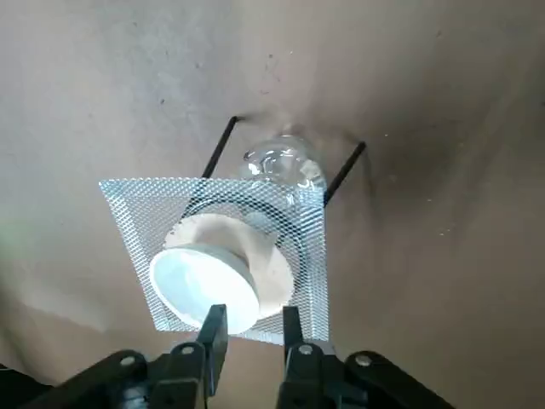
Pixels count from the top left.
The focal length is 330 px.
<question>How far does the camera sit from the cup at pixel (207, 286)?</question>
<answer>Around 180 mm.</answer>
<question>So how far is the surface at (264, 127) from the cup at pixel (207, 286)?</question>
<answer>153 mm</answer>
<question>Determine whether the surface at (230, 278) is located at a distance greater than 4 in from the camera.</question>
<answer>yes</answer>
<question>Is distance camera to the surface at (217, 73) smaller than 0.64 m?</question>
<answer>yes</answer>
